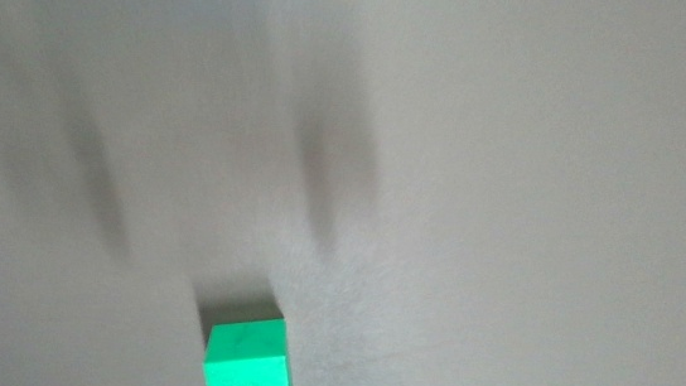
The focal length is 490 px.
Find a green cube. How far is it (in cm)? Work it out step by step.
Pixel: (245, 361)
Opposite edges: (206, 380), (287, 371)
Apparent size = √((287 - 206)² + (380 - 371)²) = 81 px
Real size ≈ 3.2 cm
Distance from the camera = focal length · real size / apparent size = 490 · 3.2 / 81 = 19.4 cm
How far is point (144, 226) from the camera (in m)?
0.224
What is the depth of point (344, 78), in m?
0.206
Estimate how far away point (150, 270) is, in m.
0.230
